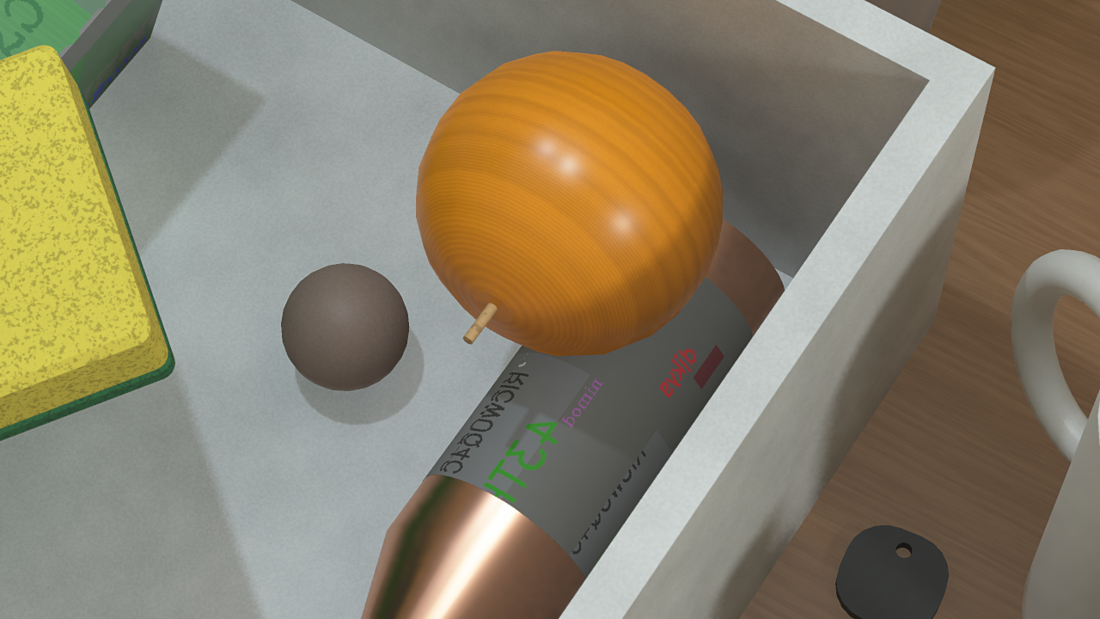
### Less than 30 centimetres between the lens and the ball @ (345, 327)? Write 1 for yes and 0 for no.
0

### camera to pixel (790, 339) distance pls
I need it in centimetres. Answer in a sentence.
The depth of pixel (790, 339) is 50.8 centimetres.

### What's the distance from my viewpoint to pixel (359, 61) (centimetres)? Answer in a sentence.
Judging by eye, pixel (359, 61) is 68.0 centimetres from the camera.

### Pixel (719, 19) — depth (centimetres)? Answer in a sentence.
Pixel (719, 19) lies at roughly 56.5 centimetres from the camera.

